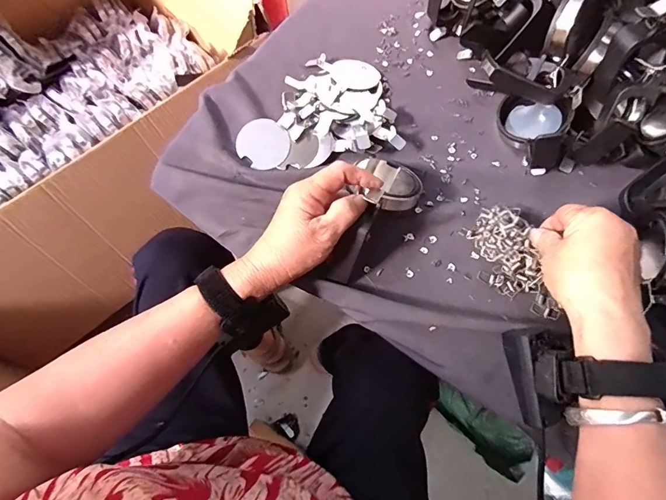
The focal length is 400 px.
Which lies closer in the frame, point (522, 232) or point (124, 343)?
point (124, 343)

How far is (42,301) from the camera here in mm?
587

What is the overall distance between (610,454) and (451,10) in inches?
18.37

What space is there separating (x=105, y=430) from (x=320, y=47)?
0.441m

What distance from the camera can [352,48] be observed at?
475mm

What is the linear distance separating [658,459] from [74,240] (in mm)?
653

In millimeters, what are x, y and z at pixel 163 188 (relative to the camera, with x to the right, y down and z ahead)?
(-173, -62, 405)

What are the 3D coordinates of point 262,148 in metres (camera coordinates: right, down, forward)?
(-0.074, -0.108, 0.420)

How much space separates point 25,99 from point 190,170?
609mm

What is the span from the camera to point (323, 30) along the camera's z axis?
47.9 cm

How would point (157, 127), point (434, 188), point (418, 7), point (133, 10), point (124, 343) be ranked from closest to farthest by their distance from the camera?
point (124, 343) < point (434, 188) < point (418, 7) < point (157, 127) < point (133, 10)

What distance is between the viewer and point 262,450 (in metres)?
0.390

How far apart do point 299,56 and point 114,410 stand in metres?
0.403

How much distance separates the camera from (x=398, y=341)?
1.219ft

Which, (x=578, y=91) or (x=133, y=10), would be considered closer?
(x=578, y=91)

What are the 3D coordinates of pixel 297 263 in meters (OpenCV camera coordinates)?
(-0.028, 0.011, 0.323)

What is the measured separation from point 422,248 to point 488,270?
0.213ft

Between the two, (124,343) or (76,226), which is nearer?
(124,343)

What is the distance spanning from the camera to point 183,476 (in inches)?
12.37

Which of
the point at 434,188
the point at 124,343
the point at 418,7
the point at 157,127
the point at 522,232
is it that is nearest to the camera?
the point at 124,343

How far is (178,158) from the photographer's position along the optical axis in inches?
16.41

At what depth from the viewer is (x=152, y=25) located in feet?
2.849

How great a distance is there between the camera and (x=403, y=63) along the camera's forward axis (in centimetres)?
47.2
